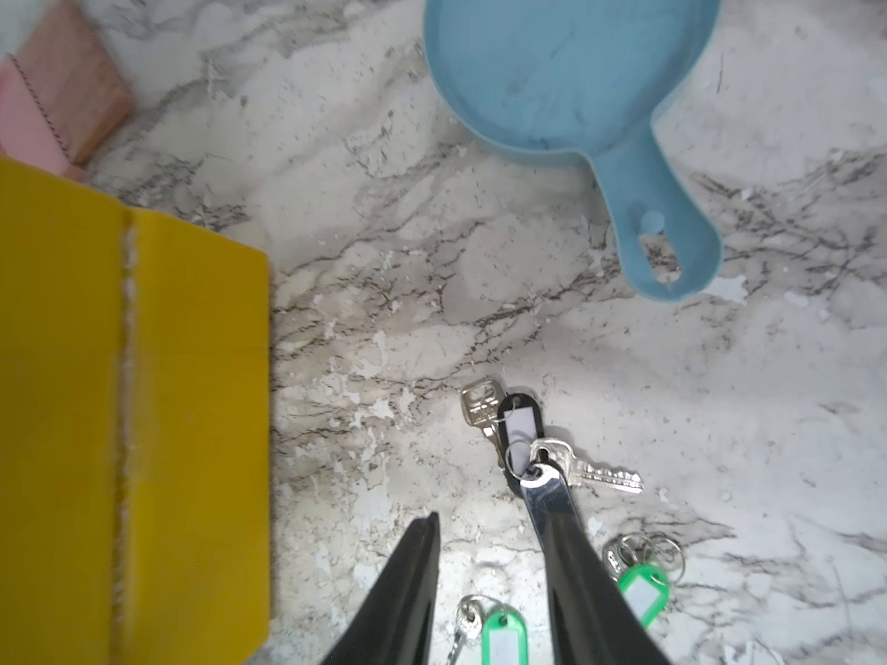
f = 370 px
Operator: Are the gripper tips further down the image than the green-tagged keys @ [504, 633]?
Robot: No.
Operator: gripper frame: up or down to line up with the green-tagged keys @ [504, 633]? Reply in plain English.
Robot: In the end effector's frame, the vertical direction toward the green-tagged keys @ [504, 633] is down.
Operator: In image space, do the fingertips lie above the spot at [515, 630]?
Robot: Yes.
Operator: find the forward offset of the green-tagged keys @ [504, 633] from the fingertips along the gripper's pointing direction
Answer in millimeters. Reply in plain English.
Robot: Counting only the direction the gripper points, the green-tagged keys @ [504, 633] is ahead of the jaw tips by 38 millimeters.
